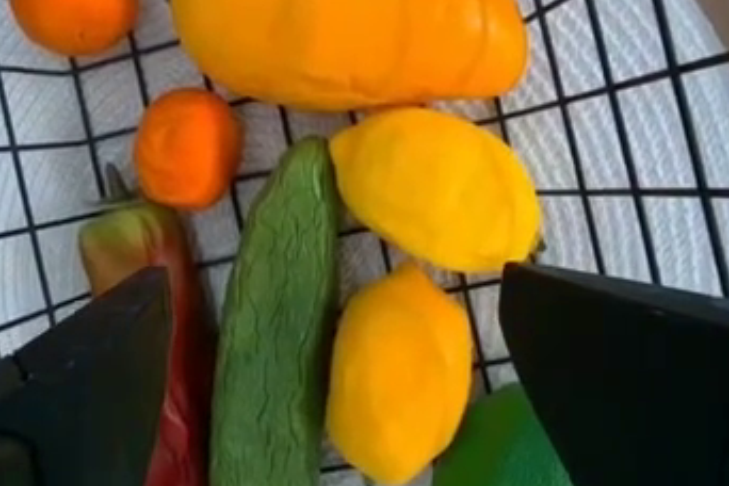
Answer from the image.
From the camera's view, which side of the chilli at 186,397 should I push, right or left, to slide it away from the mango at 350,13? right
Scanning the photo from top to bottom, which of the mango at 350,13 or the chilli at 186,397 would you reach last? the chilli
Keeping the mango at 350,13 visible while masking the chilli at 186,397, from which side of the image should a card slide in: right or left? left
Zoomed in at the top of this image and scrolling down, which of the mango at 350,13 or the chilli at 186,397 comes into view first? the mango
